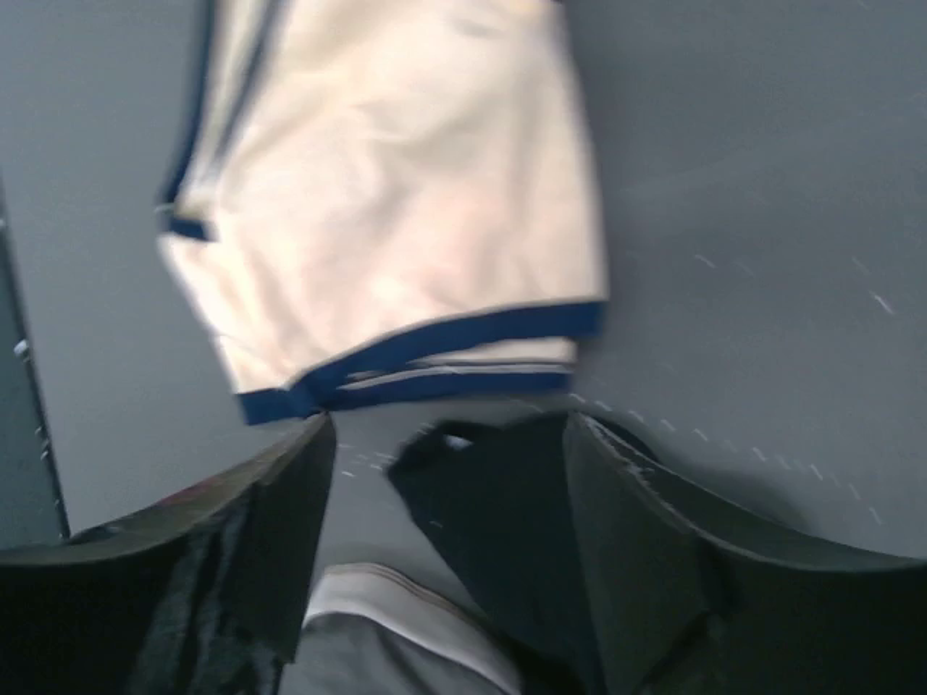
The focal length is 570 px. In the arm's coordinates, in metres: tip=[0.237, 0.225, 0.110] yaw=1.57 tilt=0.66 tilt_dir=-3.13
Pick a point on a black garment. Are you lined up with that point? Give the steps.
Black garment: pixel (485, 507)
Going straight down, the gripper lands at: (454, 359)
Error right in the image ≈ 0.014 m
Error up in the image ≈ -0.063 m
Image right, in the arm's axes = (cos(yaw), sin(yaw)) = (cos(1.57), sin(1.57)) = (0.001, 1.000)
Image up, in the arm's axes = (-sin(yaw), cos(yaw)) = (-1.000, 0.001)
Move = error right * image right + error up * image up = 0.014 * (0.001, 1.000) + (-0.063) * (-1.000, 0.001) = (0.063, 0.014) m
Target = tip + move = (0.237, 0.225) + (0.063, 0.014) = (0.300, 0.239) m
Distance to move = sqrt(0.063^2 + 0.014^2) = 0.065 m
Lined up (within 0.02 m)? 0.065 >= 0.02, so no
